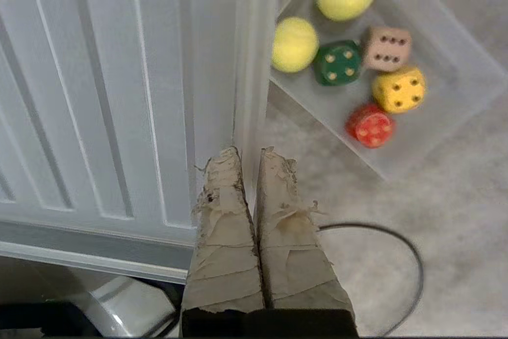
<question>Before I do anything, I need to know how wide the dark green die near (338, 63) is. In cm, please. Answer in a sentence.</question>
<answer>The estimated width of the dark green die near (338, 63) is 5.8 cm.</answer>
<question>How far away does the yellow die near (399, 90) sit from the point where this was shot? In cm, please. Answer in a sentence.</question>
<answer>Looking through the camera, the yellow die near (399, 90) is about 39.6 cm away.</answer>
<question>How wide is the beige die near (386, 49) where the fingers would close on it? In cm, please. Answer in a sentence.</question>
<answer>The real width of the beige die near (386, 49) is roughly 5.6 cm.</answer>
